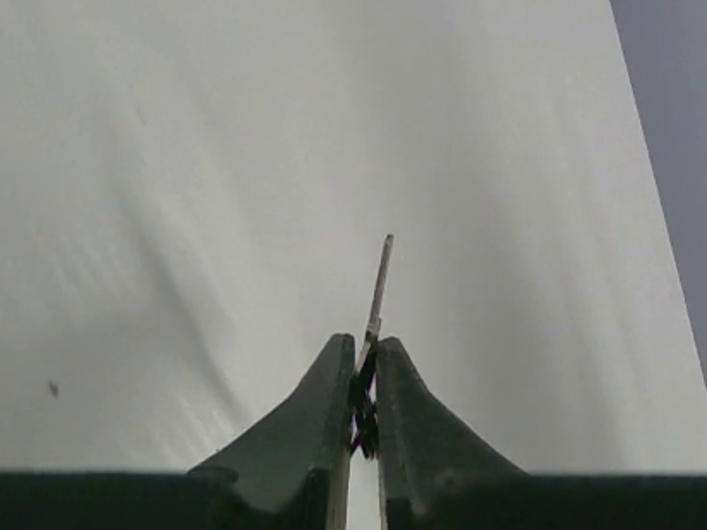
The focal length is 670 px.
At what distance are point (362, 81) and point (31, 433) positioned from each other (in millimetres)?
148

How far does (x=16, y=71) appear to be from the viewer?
0.478ft

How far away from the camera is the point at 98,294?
0.16m

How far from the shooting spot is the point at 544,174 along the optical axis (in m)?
0.32

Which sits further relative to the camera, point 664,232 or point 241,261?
point 664,232

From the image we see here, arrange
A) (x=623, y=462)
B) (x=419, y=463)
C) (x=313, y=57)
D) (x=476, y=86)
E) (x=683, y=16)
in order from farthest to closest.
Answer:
1. (x=683, y=16)
2. (x=623, y=462)
3. (x=476, y=86)
4. (x=313, y=57)
5. (x=419, y=463)

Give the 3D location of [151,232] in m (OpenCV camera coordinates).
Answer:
(-0.050, -0.008, 0.167)

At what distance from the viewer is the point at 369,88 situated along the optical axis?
229 millimetres

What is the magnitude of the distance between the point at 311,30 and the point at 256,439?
0.16 metres

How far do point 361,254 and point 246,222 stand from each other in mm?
47

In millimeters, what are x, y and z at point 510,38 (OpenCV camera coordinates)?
(72, -104, 303)

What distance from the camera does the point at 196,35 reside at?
0.18 meters

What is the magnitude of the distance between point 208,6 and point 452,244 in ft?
0.41

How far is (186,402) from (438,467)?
107mm

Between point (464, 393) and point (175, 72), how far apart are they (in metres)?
0.16

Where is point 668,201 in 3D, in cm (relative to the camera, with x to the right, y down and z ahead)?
(23.5, -4.7, 48.7)

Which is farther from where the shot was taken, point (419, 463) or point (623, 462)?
point (623, 462)

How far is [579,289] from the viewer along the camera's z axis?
0.34 metres

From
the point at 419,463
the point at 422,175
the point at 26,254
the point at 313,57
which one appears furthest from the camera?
the point at 422,175

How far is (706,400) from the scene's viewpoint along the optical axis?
47.3 cm

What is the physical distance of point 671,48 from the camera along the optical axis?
43.7 centimetres

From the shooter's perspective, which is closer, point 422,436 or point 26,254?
point 422,436

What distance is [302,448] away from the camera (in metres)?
0.09
